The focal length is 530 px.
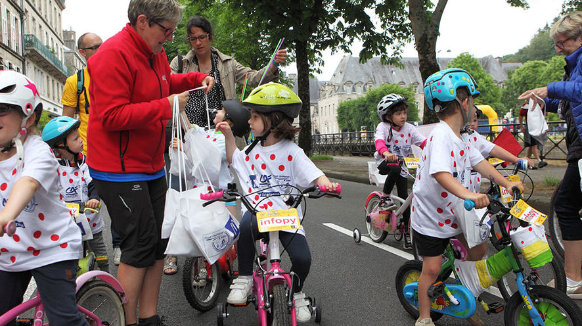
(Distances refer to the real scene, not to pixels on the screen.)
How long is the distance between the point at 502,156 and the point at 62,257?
3.08 meters

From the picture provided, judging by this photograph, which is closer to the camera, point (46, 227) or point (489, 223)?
point (46, 227)

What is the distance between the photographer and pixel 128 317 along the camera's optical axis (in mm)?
3233

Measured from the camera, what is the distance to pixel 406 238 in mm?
6021

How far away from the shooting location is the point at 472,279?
11.3 feet

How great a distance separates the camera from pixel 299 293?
10.7ft

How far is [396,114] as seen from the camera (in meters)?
6.05

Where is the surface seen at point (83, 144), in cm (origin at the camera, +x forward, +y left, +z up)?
(488, 192, 17)

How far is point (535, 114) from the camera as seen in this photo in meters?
4.06

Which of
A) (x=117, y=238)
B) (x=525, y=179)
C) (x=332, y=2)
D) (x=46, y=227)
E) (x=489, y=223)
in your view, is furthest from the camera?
(x=332, y=2)

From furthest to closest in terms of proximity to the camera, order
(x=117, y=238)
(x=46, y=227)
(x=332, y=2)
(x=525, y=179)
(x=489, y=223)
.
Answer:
(x=332, y=2)
(x=525, y=179)
(x=117, y=238)
(x=489, y=223)
(x=46, y=227)

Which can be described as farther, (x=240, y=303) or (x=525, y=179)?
(x=525, y=179)

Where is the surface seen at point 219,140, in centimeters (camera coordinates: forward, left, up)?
(421, 57, 18)

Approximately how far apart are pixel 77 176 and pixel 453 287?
10.6 ft

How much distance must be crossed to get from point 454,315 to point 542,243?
2.56 feet

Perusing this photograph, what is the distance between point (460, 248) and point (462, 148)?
700 millimetres

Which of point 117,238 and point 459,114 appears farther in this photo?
point 117,238

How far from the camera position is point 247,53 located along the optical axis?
1128 inches

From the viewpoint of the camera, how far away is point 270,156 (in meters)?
3.42

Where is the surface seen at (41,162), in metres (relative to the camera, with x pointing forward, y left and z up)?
(2.39, 1.13, 0.00)

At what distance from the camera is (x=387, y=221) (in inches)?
243

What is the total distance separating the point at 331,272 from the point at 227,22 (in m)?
17.6

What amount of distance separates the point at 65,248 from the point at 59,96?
195ft
